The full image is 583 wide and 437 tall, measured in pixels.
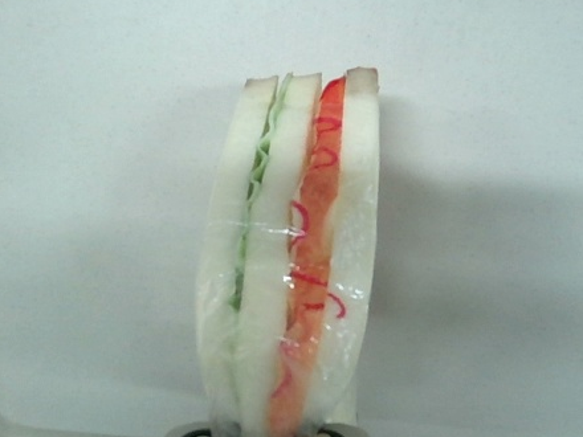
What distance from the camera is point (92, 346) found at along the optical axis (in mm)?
259

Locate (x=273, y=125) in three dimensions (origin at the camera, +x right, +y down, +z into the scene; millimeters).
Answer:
(-5, -29, 161)

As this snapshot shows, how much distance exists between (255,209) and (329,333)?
4.1cm

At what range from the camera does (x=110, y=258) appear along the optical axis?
0.245 m

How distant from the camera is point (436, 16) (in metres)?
0.206

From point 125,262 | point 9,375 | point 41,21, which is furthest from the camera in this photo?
point 9,375

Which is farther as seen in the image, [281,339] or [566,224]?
[566,224]

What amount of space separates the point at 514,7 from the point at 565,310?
0.137 metres

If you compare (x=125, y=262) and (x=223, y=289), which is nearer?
(x=223, y=289)

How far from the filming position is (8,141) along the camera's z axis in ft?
0.771

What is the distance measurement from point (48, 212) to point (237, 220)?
136mm

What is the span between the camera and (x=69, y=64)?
0.735 feet

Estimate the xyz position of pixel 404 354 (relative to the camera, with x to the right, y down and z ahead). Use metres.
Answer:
(0.055, 0.066, 0.245)

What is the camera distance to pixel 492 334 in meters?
0.239

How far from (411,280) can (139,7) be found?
16.5 cm

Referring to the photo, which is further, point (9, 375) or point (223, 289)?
point (9, 375)

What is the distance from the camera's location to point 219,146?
8.95 inches

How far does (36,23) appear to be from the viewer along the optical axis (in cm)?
22.1

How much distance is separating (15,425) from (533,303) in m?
0.271

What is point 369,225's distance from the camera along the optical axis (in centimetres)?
14.1

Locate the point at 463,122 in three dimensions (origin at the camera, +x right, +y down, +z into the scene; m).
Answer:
(0.073, -0.041, 0.215)

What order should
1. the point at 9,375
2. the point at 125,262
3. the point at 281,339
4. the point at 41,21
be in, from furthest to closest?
1. the point at 9,375
2. the point at 125,262
3. the point at 41,21
4. the point at 281,339

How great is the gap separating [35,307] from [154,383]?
6.9 centimetres
